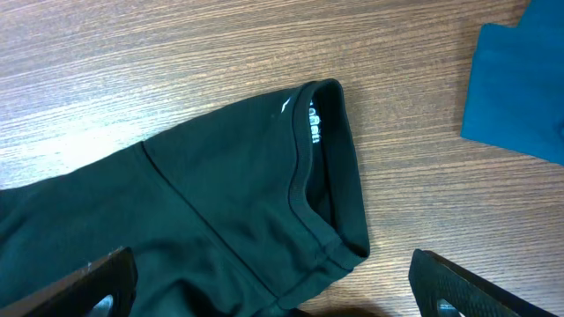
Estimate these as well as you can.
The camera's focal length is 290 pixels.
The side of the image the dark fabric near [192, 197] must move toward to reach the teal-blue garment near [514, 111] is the right.
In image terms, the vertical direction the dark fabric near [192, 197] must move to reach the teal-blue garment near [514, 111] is up.
